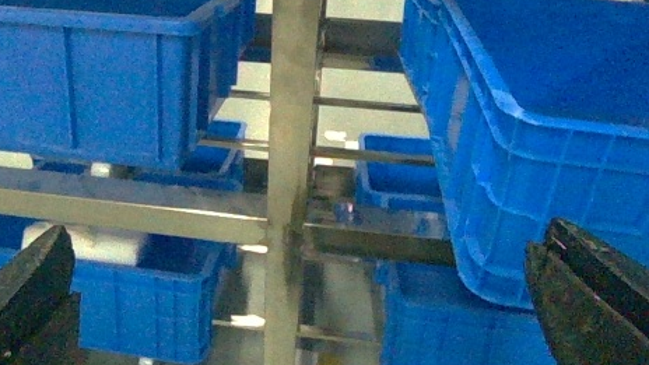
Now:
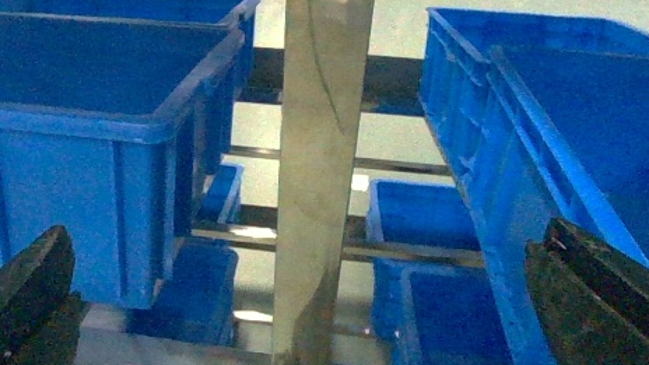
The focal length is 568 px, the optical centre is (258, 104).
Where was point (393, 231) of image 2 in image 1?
[378, 177]
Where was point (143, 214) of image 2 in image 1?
[175, 92]
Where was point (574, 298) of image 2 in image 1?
on the gripper
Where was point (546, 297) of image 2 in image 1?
on the gripper
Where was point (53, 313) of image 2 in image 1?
on the gripper
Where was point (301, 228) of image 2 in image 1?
[286, 72]
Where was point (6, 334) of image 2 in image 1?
on the gripper
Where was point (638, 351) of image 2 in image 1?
on the gripper
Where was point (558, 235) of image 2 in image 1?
on the gripper
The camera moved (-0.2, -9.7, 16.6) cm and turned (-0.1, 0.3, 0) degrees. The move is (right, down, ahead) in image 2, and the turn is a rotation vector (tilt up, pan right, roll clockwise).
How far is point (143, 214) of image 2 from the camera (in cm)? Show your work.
In image 1: (175, 92)
Lens distortion: small
Without the rotation = (175, 92) rotated by (0.1, -0.3, 0) degrees = (172, 91)
Parallax in y = 91 − 214 = -123 px
Pixels from centre = 91 − 104 = -13 px
Depth = (focal length × move down − pixels from centre × move ahead) ÷ parallax = (568 × (-9.7) − (-13) × 16.6) ÷ (-123) = (-5509.6 − (-215.8)) ÷ (-123) = -5293.8 ÷ (-123) = 43.0 cm
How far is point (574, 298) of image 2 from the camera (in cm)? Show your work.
In image 1: it moves with the camera, so can't triangulate
Estimated depth ≈ 9.0 cm
